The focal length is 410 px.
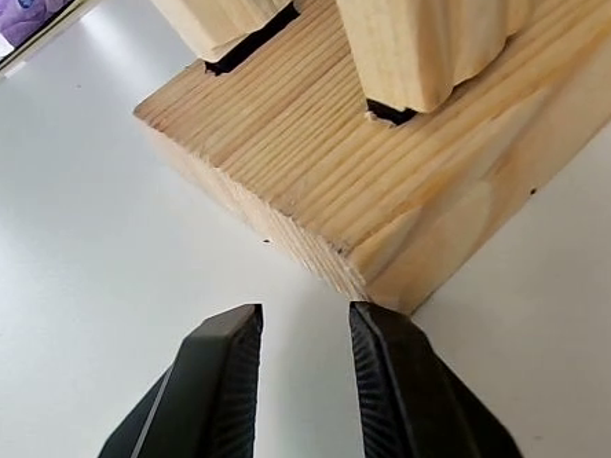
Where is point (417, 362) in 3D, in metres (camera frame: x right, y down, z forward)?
(0.018, 0.021, 0.065)

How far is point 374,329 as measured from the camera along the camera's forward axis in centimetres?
7.4

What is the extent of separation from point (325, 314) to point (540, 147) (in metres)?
0.068

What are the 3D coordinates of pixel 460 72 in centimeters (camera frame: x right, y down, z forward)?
(3.6, -3.6, 10.5)

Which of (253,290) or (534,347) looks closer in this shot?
(534,347)

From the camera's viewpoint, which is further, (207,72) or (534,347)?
(207,72)

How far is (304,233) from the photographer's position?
100 millimetres

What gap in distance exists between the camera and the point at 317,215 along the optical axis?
0.101 m

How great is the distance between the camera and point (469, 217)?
0.342 feet

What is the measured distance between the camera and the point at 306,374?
9.6cm

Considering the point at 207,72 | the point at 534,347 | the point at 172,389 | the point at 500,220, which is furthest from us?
the point at 207,72

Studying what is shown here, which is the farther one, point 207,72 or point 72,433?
point 207,72

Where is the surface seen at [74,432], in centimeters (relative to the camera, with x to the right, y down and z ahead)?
(-6.5, 5.8, 11.0)

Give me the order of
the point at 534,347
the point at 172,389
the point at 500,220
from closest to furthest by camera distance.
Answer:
1. the point at 172,389
2. the point at 534,347
3. the point at 500,220

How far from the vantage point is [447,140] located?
3.95 inches

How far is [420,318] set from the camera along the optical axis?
0.105m

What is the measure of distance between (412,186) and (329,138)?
0.111 feet

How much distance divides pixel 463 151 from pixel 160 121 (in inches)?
4.77

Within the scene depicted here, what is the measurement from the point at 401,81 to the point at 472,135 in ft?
0.068

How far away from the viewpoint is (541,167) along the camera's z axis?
11.4 centimetres

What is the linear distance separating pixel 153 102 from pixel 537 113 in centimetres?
14.8

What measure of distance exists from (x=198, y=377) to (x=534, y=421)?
67 millimetres

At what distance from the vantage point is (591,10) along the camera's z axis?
113 mm
